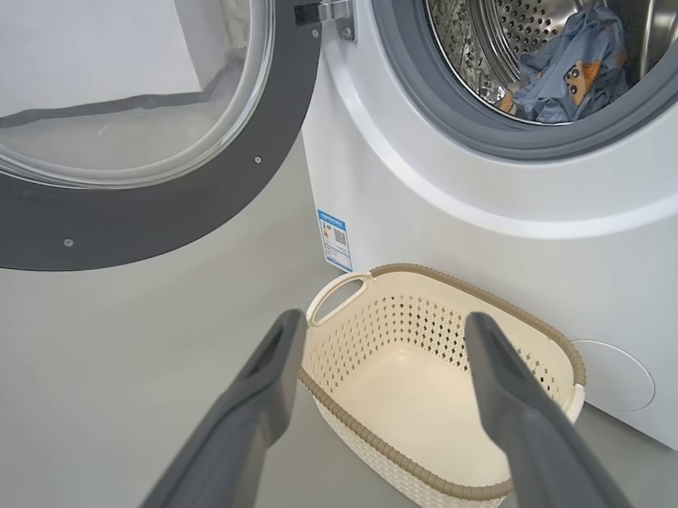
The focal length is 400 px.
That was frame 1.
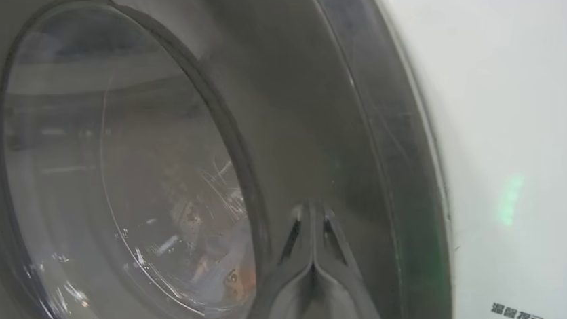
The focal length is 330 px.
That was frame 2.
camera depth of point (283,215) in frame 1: 908 mm
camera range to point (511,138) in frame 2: 105 mm
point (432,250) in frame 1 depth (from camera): 508 mm
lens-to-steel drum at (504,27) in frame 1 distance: 600 mm
